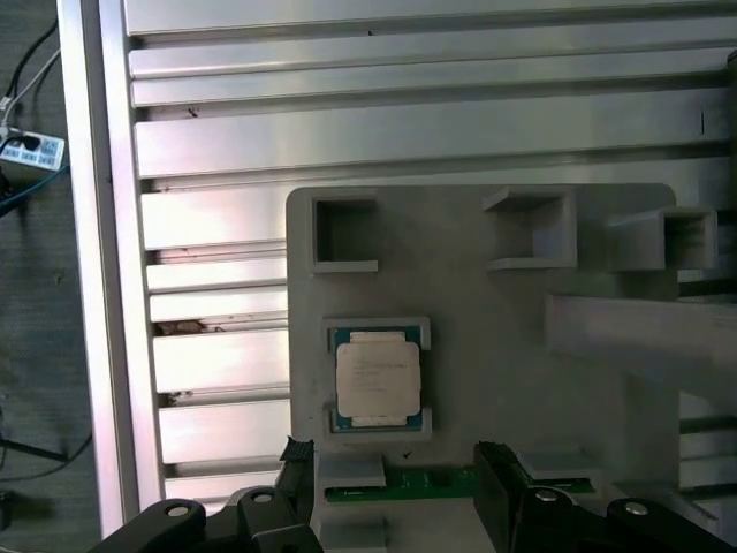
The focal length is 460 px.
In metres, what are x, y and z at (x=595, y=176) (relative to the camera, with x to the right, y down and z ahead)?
(0.130, -0.060, 0.258)

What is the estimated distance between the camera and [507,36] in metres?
0.255

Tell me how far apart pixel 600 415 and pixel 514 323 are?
7.2 centimetres

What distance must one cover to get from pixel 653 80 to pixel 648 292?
0.400 ft

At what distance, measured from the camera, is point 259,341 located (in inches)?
9.98

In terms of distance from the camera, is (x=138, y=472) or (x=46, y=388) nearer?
(x=138, y=472)

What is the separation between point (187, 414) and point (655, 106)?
31.7 cm

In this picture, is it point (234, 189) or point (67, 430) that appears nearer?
point (234, 189)

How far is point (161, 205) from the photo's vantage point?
251mm

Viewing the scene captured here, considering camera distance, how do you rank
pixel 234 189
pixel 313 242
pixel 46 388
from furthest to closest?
1. pixel 46 388
2. pixel 234 189
3. pixel 313 242

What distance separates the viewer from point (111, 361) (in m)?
0.252

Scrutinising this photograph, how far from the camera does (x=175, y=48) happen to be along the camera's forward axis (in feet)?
0.824

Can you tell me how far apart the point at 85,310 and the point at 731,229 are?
1.210 feet

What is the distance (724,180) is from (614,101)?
0.079 meters

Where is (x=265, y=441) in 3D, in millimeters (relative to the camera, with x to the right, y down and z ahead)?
(-57, 89, 254)

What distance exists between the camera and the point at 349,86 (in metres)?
0.253

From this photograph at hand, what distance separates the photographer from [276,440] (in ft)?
0.835

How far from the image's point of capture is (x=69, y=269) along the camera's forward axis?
1.062 meters

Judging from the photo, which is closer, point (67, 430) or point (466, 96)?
point (466, 96)

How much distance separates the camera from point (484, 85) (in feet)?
0.839

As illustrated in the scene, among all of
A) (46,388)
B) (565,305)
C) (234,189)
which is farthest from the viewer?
(46,388)

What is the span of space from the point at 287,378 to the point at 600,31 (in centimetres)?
26.4

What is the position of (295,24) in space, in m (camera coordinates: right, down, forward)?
(-0.039, -0.143, 0.251)
